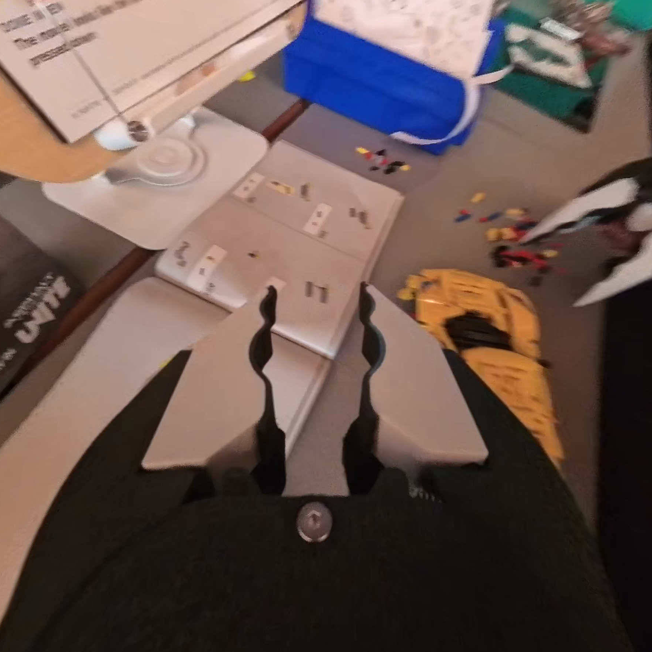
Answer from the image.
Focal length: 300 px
<question>does the camera sit more than 400mm from the spot at (298,308)
Return a boolean.</question>
<answer>false</answer>
<question>How much farther from the camera is the spot at (284,334) than the spot at (459,536)?</question>
<answer>226mm</answer>
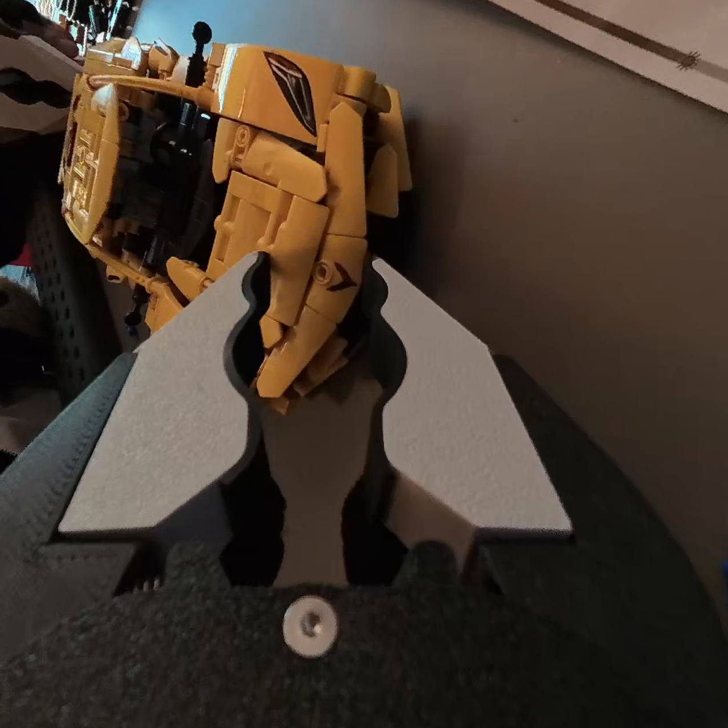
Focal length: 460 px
<question>does the camera sit more than 58mm from the spot at (610,7)
Return a boolean.</question>
<answer>true</answer>
<question>How much farther from the camera is the spot at (421,277) than the spot at (574,139)?</question>
<answer>34mm</answer>
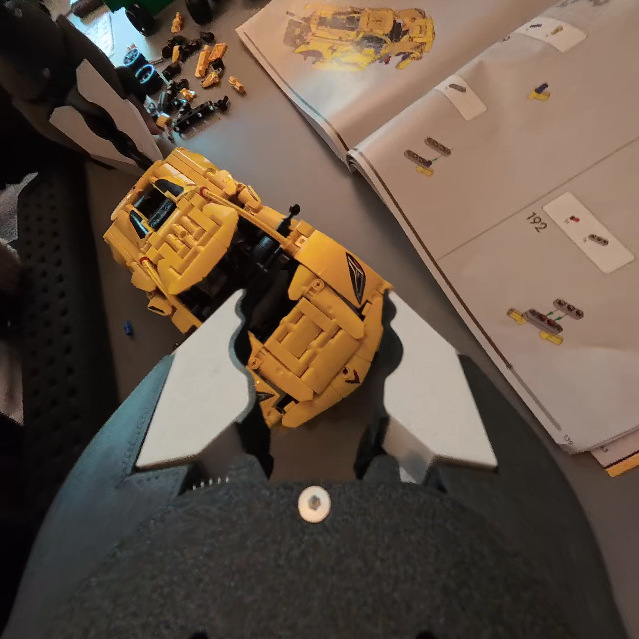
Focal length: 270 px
<question>does the camera sit more than 140mm from the spot at (219,96)
Return a boolean.</question>
<answer>true</answer>
<question>How much farther from the camera is the spot at (380,255) than the spot at (407,632)?</question>
<answer>171mm</answer>
